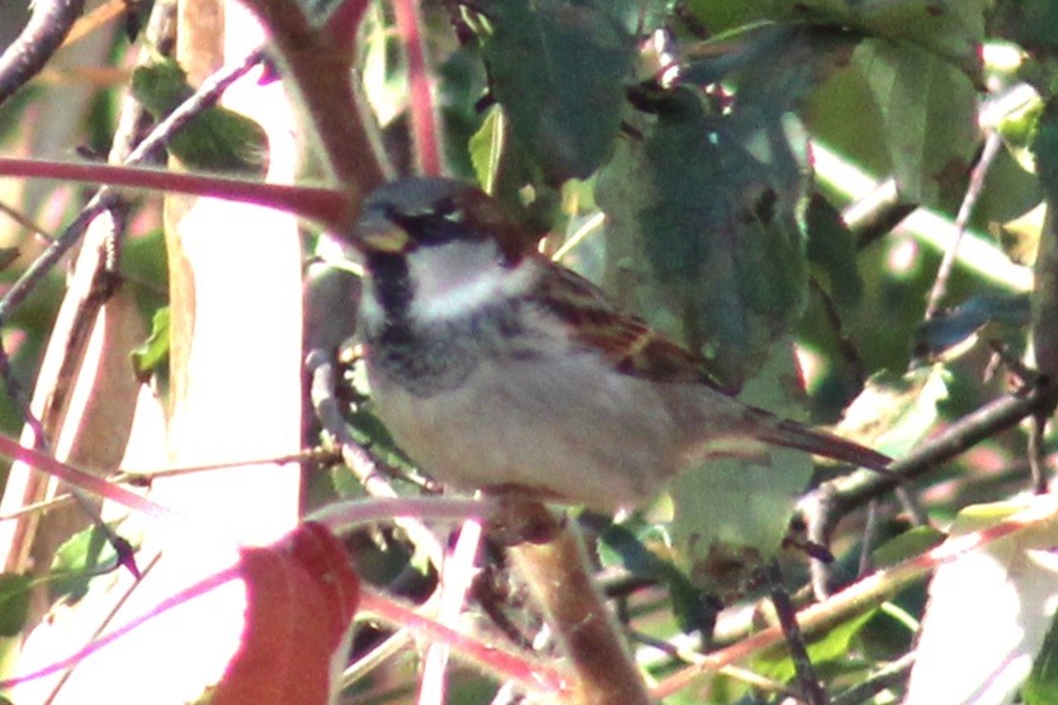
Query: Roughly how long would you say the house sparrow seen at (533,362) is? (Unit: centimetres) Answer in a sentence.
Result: It comes to about 14 cm.
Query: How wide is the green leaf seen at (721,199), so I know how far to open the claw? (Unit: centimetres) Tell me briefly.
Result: About 5 cm across.
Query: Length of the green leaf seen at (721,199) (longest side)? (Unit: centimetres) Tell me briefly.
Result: Estimated 7 cm.
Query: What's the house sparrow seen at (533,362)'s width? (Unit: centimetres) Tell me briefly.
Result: Maybe 6 cm.
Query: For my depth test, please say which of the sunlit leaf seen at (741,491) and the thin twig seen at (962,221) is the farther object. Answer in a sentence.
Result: The thin twig is farther.
